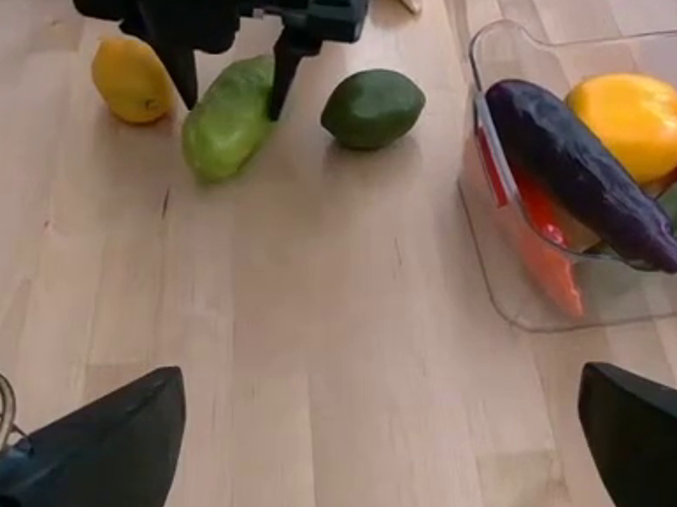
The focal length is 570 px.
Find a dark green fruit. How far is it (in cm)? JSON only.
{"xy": [372, 107], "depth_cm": 39.6}
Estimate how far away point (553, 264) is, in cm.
33.0
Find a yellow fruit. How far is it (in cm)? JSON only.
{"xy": [132, 76], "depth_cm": 42.1}
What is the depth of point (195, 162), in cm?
39.3
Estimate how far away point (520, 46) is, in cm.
48.1
